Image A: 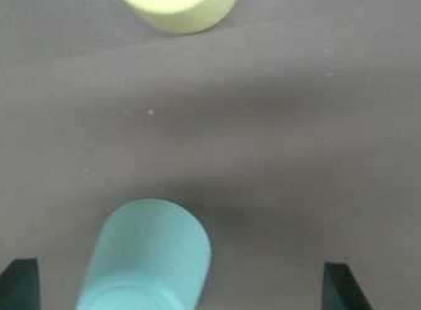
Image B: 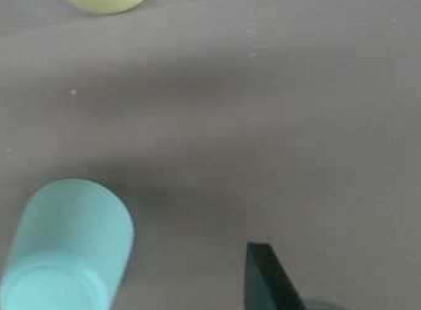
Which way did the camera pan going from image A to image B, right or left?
right
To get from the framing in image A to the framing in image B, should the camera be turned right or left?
right
